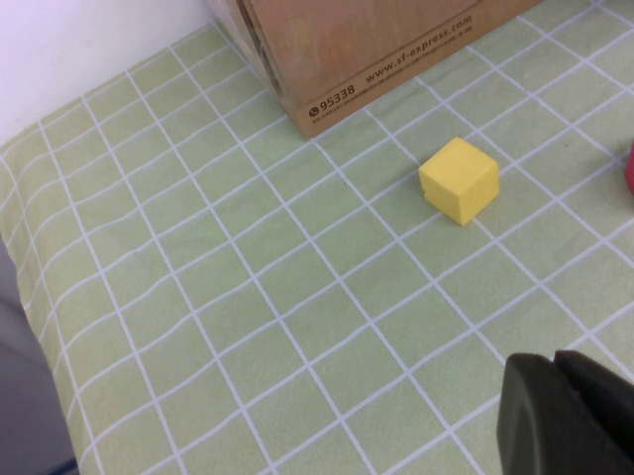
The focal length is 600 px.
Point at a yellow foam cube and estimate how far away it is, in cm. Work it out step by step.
Location: (458, 180)
Opposite edges: (434, 205), (486, 153)
Span in pixels = sqrt((486 - 434)^2 + (205 - 153)^2) = 74 px
Real span ≈ 4.8 cm
Depth = focal length * real span / span in pixels = 600 * 4.8 / 74 = 38.9 cm
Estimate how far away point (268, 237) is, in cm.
43.9
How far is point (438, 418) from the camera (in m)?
0.342
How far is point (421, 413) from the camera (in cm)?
34.6
